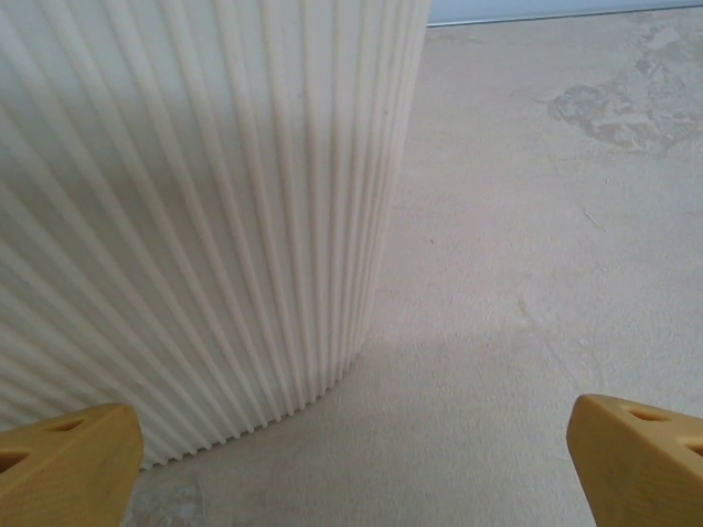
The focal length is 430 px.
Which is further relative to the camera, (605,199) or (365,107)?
(605,199)

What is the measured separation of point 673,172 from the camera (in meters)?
0.25

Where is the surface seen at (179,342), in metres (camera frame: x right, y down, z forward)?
(-0.042, 0.019, 0.104)

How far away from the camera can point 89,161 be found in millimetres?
63

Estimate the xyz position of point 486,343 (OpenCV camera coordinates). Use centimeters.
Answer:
(5.7, 3.4, 18.3)

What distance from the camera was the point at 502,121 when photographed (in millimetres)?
287

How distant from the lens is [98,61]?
0.180 feet

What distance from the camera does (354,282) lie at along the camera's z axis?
0.432 feet

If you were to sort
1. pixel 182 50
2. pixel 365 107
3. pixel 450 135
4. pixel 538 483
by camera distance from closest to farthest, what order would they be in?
pixel 182 50 → pixel 365 107 → pixel 538 483 → pixel 450 135

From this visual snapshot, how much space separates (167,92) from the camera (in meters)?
0.06

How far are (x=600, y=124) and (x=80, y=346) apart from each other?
1.040 feet

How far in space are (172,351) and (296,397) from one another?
65 millimetres

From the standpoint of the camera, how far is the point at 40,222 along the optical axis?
0.220 ft

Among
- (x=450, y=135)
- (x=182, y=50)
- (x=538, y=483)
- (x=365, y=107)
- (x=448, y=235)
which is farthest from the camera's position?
(x=450, y=135)

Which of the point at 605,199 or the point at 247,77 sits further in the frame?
the point at 605,199

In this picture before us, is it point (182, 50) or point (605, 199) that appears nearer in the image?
point (182, 50)

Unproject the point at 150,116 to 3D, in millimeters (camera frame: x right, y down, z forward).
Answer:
(-30, -22, 62)

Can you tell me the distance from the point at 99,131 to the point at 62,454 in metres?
0.05

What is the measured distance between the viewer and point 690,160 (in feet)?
0.85

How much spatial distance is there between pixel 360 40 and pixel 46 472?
8.6cm

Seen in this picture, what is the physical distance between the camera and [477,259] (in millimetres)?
212

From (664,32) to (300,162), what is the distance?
17.36 inches

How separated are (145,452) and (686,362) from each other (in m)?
0.21
